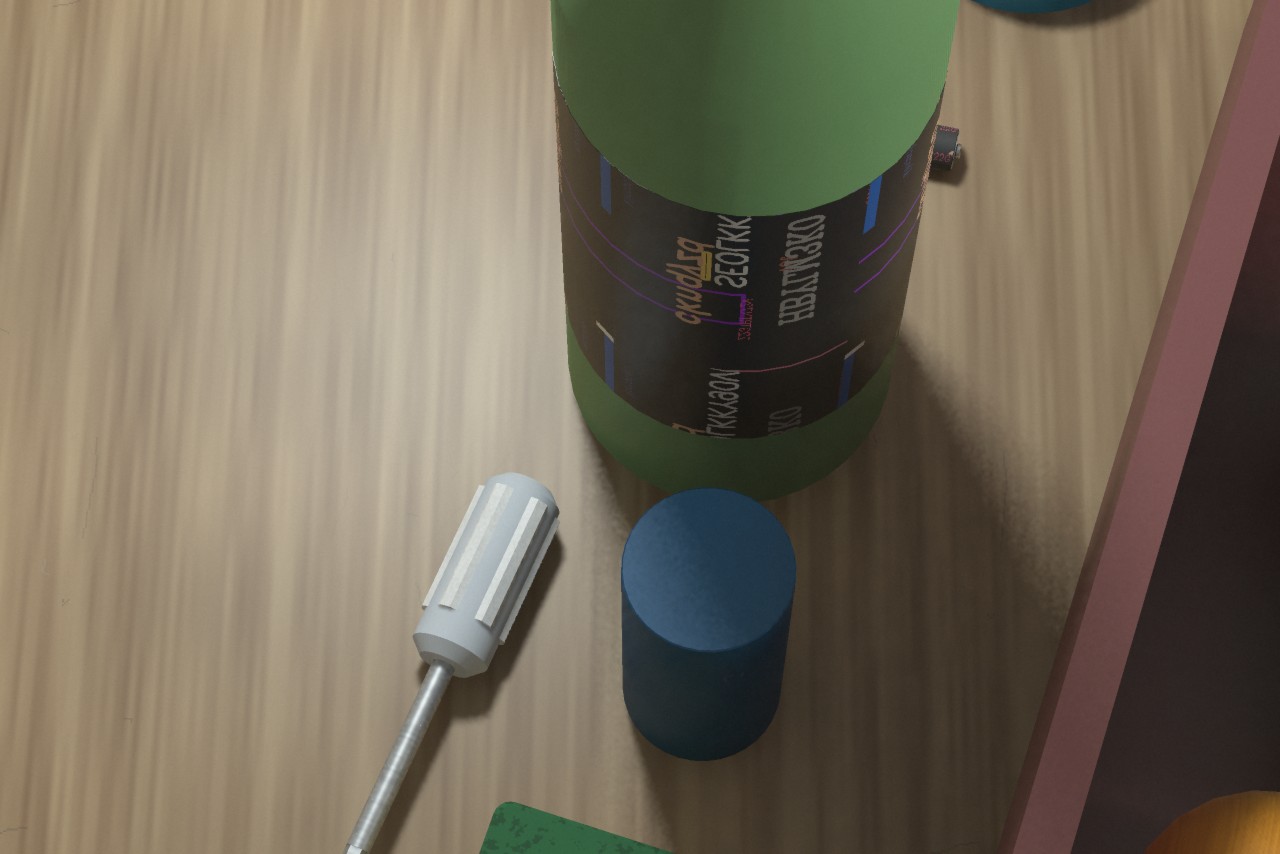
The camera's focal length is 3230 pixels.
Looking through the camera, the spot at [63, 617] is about 73.1 cm away.
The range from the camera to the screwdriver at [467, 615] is 71.2 cm.
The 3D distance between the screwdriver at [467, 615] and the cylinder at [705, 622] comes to 8.1 cm.
